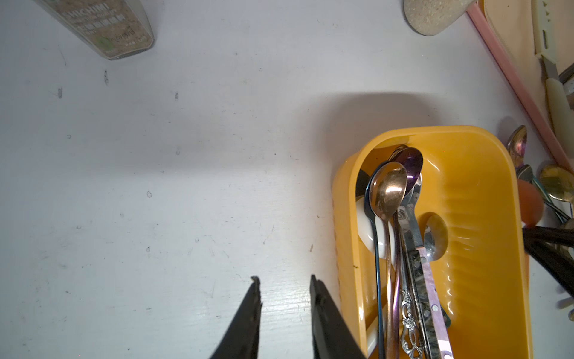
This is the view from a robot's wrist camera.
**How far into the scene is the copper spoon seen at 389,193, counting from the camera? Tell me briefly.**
Around 194 mm.

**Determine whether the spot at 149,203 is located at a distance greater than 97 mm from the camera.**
Yes.

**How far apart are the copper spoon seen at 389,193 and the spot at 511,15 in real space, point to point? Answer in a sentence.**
The distance is about 289 mm.

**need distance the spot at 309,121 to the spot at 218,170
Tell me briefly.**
Approximately 108 mm.

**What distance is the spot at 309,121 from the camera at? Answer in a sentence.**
It's 218 mm away.

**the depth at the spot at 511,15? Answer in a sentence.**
Its depth is about 257 mm.

